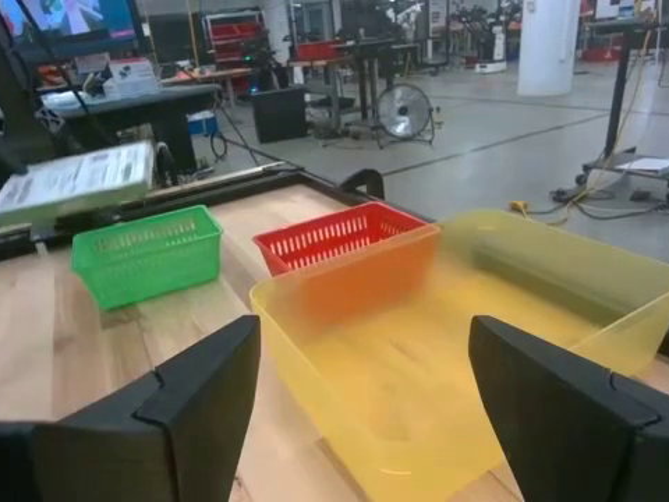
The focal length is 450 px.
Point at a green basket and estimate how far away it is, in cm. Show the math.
Position in the image: (141, 258)
Edge pixels: (78, 275), (220, 238)
Size in the image = √((220 - 78)² + (275 - 238)²) = 147 px
Actual size ≈ 14.2 cm
Distance from the camera = focal length × actual size / size in the image = 450 × 14.2 / 147 = 43.5 cm
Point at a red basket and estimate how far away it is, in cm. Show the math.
Position in the image: (301, 244)
Edge pixels: (263, 256), (406, 214)
Size in the image = √((406 - 263)² + (256 - 214)²) = 149 px
Actual size ≈ 15.6 cm
Distance from the camera = focal length × actual size / size in the image = 450 × 15.6 / 149 = 47.1 cm
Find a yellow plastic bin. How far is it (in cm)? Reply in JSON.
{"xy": [372, 364], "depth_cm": 35.0}
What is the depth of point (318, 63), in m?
4.50
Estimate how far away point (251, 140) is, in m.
4.88
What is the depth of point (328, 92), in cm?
487.6
